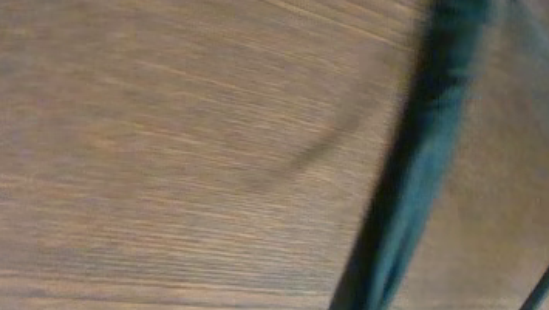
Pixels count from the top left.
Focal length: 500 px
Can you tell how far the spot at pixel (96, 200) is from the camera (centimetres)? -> about 23.1 centimetres
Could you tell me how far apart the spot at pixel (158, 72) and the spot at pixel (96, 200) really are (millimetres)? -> about 64 millimetres
